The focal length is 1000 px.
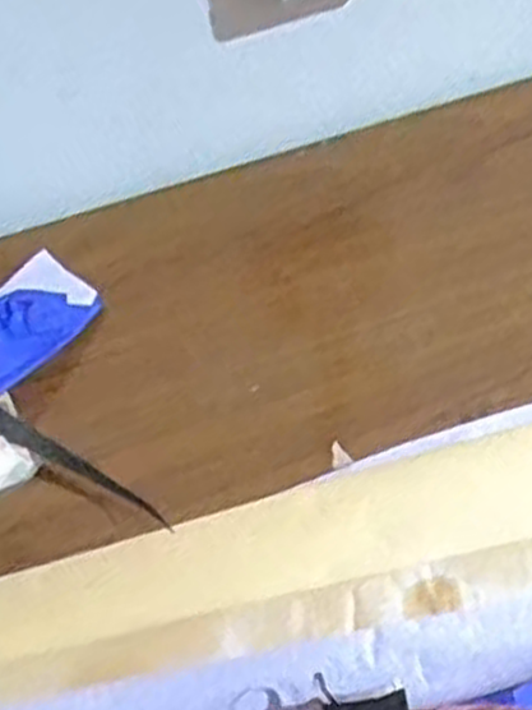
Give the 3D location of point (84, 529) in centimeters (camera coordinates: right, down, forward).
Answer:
(-9.5, 9.2, 53.1)

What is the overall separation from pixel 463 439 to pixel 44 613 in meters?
0.23

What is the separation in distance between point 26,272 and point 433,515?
0.30 meters

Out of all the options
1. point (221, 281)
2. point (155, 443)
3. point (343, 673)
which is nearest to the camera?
point (343, 673)

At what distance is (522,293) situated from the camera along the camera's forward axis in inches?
23.80

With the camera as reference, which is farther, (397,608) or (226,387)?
(226,387)

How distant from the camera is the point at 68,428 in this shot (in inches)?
22.43

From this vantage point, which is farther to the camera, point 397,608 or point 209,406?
point 209,406

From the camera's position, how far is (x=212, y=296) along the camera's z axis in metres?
0.63

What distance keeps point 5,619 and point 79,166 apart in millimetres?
486

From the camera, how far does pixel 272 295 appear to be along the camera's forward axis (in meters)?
0.63

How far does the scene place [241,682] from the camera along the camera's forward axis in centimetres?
44.0

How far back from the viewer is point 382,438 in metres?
0.56

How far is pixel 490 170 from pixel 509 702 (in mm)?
355

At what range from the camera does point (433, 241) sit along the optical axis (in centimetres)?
63.9

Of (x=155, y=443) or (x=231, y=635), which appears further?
(x=155, y=443)

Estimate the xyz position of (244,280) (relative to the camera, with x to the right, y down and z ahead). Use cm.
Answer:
(-1.3, -4.6, 63.2)

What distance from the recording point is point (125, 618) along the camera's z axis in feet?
1.53

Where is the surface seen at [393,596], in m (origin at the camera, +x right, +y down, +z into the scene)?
(0.060, 0.114, 0.464)

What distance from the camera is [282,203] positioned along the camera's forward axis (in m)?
0.67

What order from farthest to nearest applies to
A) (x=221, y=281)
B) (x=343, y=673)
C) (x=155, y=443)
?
1. (x=221, y=281)
2. (x=155, y=443)
3. (x=343, y=673)

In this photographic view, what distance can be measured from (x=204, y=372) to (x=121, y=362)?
1.97 inches

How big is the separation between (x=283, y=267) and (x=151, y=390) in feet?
0.40
